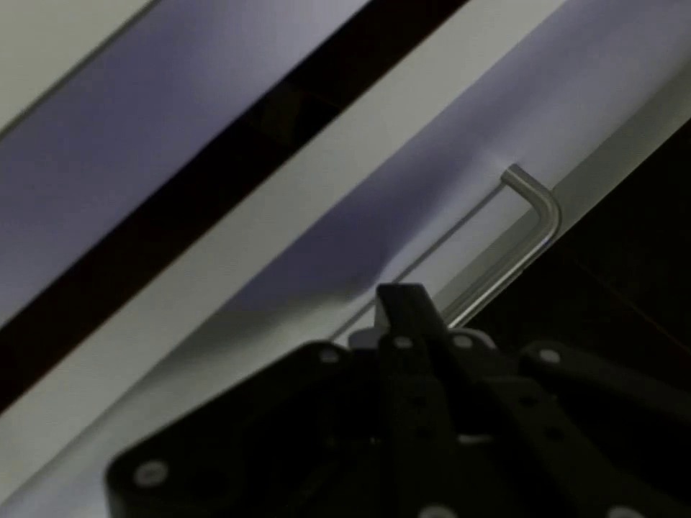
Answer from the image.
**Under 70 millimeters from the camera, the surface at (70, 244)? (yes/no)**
no

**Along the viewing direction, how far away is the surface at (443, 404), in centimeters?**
about 9.8 centimeters

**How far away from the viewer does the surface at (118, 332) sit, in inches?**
about 4.8 inches

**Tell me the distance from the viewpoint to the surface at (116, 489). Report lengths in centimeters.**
about 7.8 centimeters

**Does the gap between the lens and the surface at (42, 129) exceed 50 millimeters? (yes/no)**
yes

